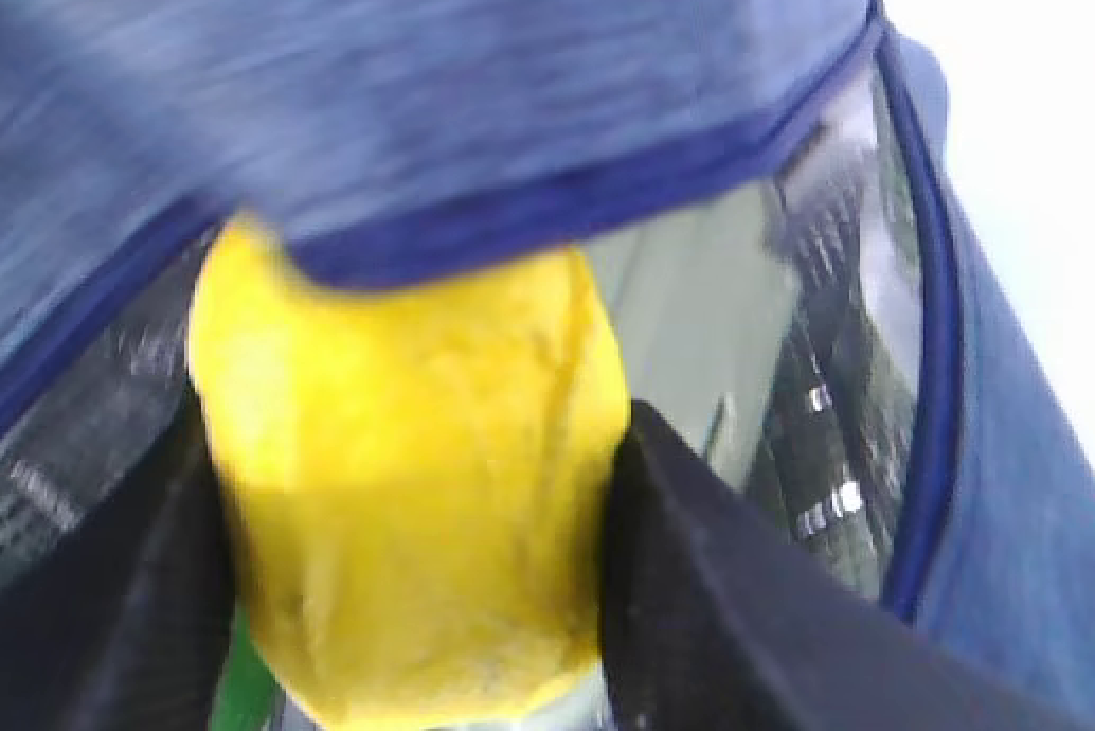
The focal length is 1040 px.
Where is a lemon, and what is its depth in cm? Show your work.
Position in the image: (411, 443)
Endpoints: (219, 473), (601, 507)
Span in pixels = √((601 - 219)² + (507 - 473)²) = 384 px
Actual span ≈ 3.7 cm
Depth = focal length × actual span / span in pixels = 1040 × 3.7 / 384 = 10.0 cm
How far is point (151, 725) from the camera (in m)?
0.080
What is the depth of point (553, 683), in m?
0.104
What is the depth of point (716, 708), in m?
0.075
